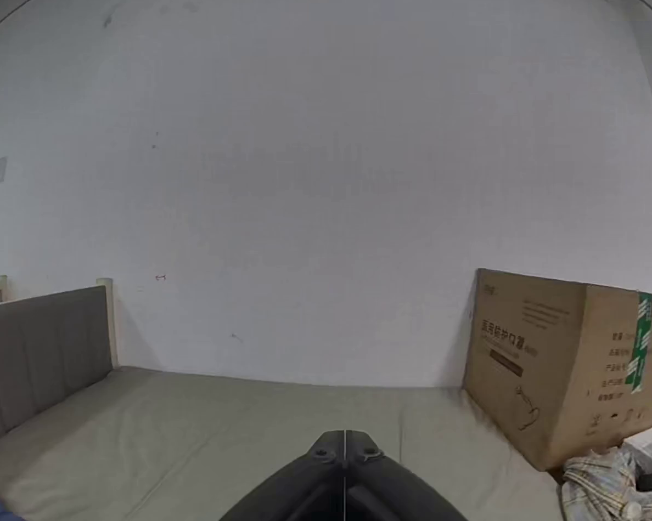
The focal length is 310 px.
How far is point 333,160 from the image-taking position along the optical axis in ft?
3.682

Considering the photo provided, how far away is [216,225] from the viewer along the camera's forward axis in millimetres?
1141

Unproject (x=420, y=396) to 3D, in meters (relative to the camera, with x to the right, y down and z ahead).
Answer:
(0.346, 0.496, 1.037)

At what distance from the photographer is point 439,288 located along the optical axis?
1.123 metres

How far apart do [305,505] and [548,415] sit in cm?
82.7

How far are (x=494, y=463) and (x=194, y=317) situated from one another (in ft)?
3.739

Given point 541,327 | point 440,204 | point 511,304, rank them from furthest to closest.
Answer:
point 440,204, point 511,304, point 541,327

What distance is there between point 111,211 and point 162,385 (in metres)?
0.770

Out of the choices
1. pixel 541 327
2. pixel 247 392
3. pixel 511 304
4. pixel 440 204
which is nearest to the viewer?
pixel 541 327

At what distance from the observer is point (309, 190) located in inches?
44.39

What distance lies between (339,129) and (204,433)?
1103mm

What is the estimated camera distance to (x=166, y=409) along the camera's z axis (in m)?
0.824

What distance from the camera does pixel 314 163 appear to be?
112.5cm

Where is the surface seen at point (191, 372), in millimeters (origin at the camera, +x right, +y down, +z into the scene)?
(-564, 446, 1155)

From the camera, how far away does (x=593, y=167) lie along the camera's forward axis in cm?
106.5

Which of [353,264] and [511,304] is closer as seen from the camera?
[511,304]

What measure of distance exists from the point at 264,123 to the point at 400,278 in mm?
789

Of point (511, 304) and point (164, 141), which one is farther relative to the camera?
point (164, 141)

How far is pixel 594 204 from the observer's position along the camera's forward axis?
107.0 cm

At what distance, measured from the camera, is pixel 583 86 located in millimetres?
1056

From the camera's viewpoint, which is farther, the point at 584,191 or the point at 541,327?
the point at 584,191

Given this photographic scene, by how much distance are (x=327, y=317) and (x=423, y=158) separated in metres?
0.700

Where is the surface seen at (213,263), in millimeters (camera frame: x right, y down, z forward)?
(-429, 4, 1144)
